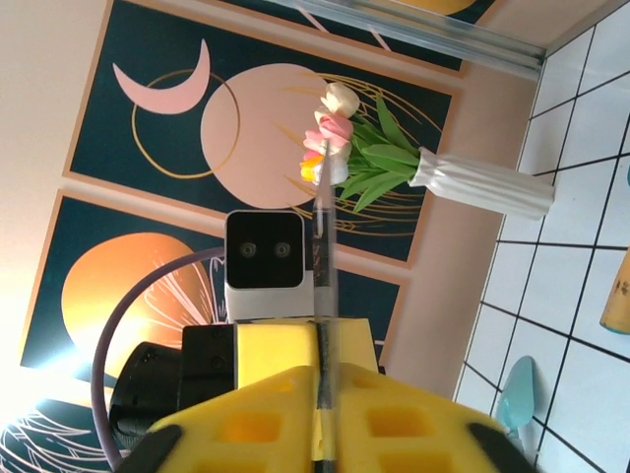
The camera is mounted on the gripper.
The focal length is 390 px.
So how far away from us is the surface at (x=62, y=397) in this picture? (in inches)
27.1 inches from the camera.

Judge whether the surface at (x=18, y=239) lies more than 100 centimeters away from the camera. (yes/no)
no

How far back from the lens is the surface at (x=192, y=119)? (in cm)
Looks like 67.7 centimeters.

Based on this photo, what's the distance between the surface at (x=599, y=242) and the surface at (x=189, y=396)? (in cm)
Best guess: 43.2 centimeters.

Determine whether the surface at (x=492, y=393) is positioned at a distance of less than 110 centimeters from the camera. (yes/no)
yes

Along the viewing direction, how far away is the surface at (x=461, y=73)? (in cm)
Looks like 68.2 centimeters.

